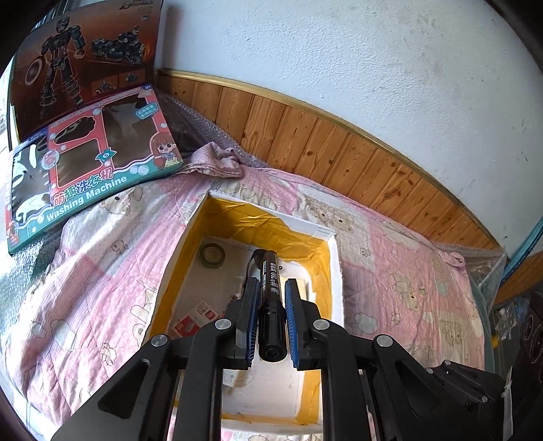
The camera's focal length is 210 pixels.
What depth does the camera see the spot at pixel (x=434, y=197) at?
Answer: ~0.536m
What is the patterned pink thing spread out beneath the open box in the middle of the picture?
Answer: A pink patterned cloth
Is the black marker seen at (x=269, y=291) nearer than 0.28m to the camera or not? (Y/N)
Answer: Y
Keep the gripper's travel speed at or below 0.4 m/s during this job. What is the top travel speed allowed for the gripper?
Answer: The gripper may travel at up to 0.4 m/s.
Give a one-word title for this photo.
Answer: Gripping
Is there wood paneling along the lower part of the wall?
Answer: Yes, there is.
